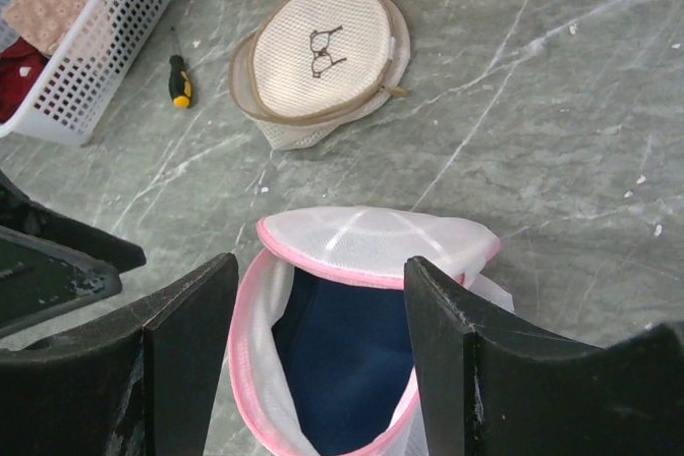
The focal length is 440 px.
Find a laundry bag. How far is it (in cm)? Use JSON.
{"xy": [316, 69], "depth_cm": 44.4}
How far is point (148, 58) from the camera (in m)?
0.601
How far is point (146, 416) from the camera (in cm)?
7.8
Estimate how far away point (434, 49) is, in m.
0.427
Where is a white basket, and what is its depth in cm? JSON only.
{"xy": [58, 114], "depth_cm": 52.6}
